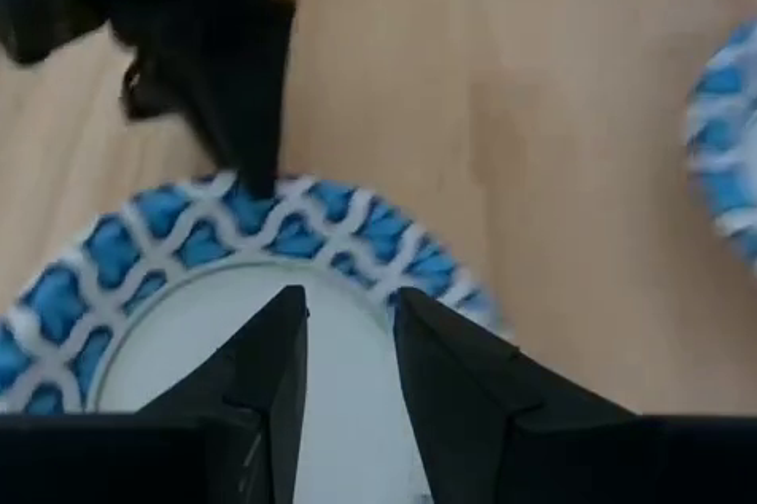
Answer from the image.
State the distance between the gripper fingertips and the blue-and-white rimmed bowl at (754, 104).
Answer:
around 221 millimeters
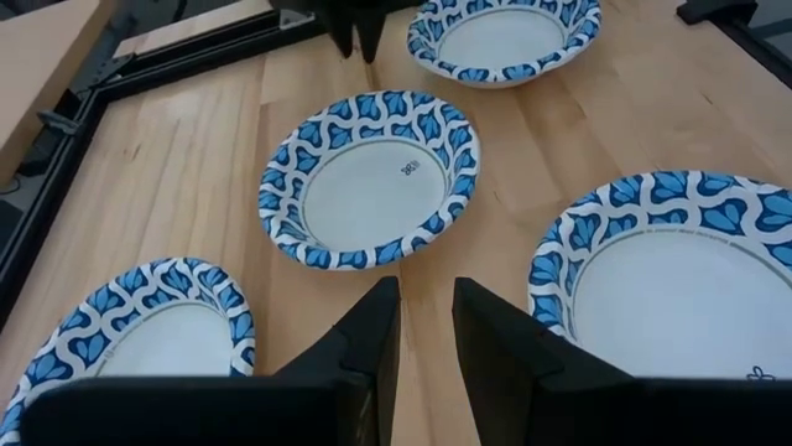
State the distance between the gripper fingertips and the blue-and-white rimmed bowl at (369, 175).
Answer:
around 266 millimeters
